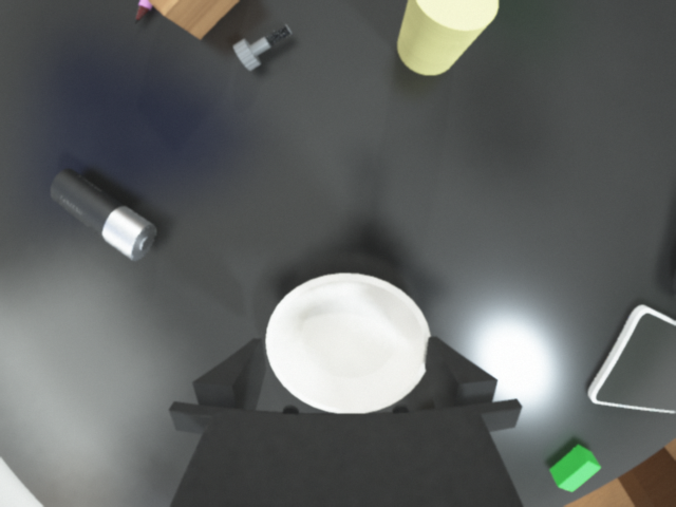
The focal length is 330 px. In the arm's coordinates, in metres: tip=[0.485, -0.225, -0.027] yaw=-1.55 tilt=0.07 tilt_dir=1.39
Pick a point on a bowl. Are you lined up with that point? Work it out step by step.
Bowl: pixel (348, 343)
Spot straight below the gripper: (347, 337)
Error right in the picture ≈ 0.000 m
Error up in the picture ≈ -0.003 m
Picture right, in the arm's axes = (cos(yaw), sin(yaw)) = (cos(-1.55), sin(-1.55)) = (0.021, -1.000)
Picture up, in the arm's axes = (-sin(yaw), cos(yaw)) = (1.000, 0.021)
Move = error right * picture right + error up * picture up = 0.000 * (0.021, -1.000) + (-0.003) * (1.000, 0.021) = (-0.003, 0.000) m
New position = tip + move = (0.485, -0.225) + (-0.003, 0.000) = (0.482, -0.225) m
Length of the move = sqrt((-0.003)^2 + 0.000^2) = 0.003 m
Lined up (within 0.02 m)? 0.003 < 0.02, so yes
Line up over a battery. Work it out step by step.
Battery: pixel (104, 213)
Spot straight below the gripper: (347, 337)
Error right in the picture ≈ -0.119 m
Error up in the picture ≈ 0.066 m
Picture right, in the arm's axes = (cos(yaw), sin(yaw)) = (cos(-1.55), sin(-1.55)) = (0.021, -1.000)
Picture up, in the arm's axes = (-sin(yaw), cos(yaw)) = (1.000, 0.021)
Move = error right * picture right + error up * picture up = -0.119 * (0.021, -1.000) + 0.066 * (1.000, 0.021) = (0.064, 0.120) m
New position = tip + move = (0.485, -0.225) + (0.064, 0.120) = (0.549, -0.105) m
Length of the move = sqrt(0.064^2 + 0.120^2) = 0.136 m
Lined up already (within 0.02 m)? 0.136 >= 0.02, so no
